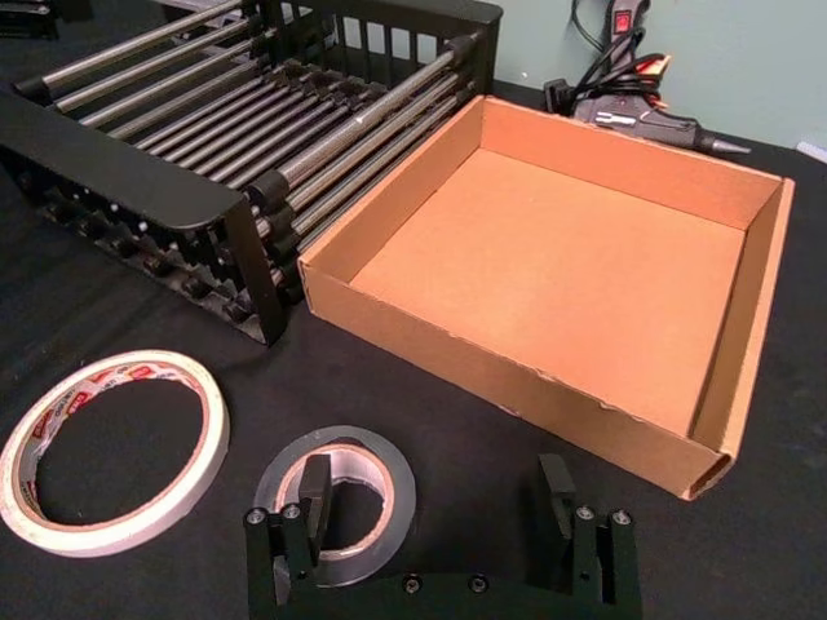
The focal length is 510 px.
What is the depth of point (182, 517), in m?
0.21
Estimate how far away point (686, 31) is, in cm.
36.2
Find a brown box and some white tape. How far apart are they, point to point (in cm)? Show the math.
Brown box: pixel (578, 271), depth ≈ 29.5 cm
White tape: pixel (124, 532), depth ≈ 19.2 cm
Gap across the image ≈ 23.2 cm
Depth gap = 29.5 - 19.2 = 10.3 cm
Distance = √(gap across the image² + depth gap²) = √(23.2² + 10.3²) = 25.4 cm
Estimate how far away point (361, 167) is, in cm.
28.4
